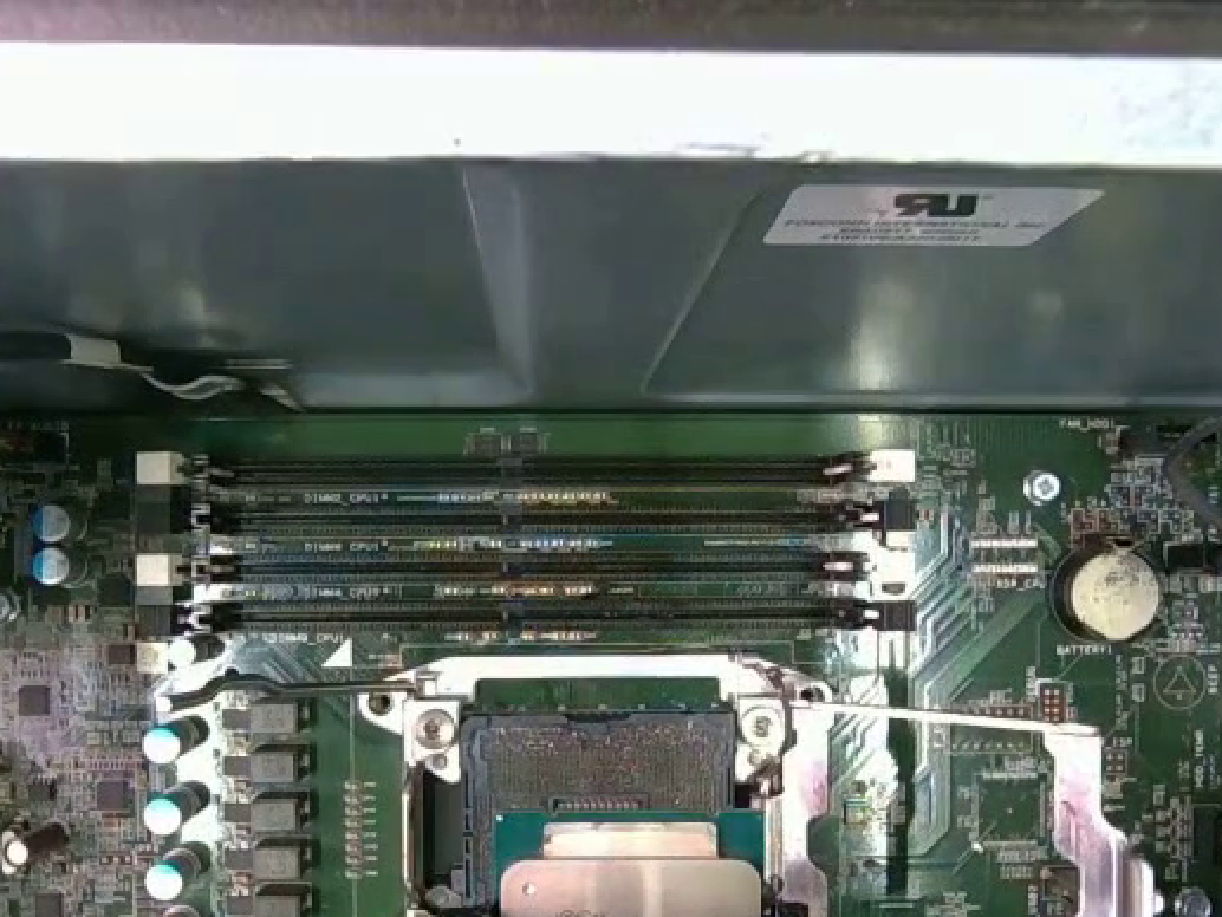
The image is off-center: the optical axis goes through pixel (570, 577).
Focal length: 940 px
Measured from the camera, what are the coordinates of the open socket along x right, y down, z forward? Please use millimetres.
(6, 39, 202)

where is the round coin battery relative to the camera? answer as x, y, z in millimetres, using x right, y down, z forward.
(118, 4, 203)

